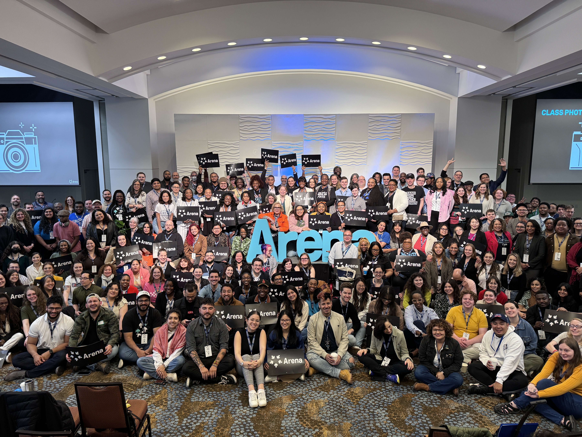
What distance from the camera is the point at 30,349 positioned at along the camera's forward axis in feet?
17.9

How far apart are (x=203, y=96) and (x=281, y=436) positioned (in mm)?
10754

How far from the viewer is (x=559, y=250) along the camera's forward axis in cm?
702

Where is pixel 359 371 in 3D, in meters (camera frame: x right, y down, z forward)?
(0.94, 2.10, 5.48)

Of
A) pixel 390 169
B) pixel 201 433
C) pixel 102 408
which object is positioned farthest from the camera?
pixel 390 169

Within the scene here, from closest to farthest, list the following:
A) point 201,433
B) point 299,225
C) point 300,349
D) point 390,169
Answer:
point 201,433
point 300,349
point 299,225
point 390,169

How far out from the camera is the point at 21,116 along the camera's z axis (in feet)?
41.5

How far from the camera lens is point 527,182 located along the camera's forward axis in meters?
13.1

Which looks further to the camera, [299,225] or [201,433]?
[299,225]

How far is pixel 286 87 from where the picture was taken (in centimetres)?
1255

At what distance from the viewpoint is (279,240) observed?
26.3ft

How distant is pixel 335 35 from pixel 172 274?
18.8ft

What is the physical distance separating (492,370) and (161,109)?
1117 cm

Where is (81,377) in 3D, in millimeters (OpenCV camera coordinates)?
(-2788, 2110, 5309)

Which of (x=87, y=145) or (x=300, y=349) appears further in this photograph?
(x=87, y=145)

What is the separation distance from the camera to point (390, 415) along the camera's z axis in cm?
448

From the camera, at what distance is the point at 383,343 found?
542 cm

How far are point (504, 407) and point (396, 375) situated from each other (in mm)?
1235

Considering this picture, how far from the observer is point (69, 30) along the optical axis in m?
7.64

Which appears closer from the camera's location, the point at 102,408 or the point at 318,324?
the point at 102,408

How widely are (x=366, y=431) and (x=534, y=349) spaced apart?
2.73 m

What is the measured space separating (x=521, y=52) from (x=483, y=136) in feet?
11.2

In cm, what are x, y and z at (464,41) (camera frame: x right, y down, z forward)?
(363, -368, 834)
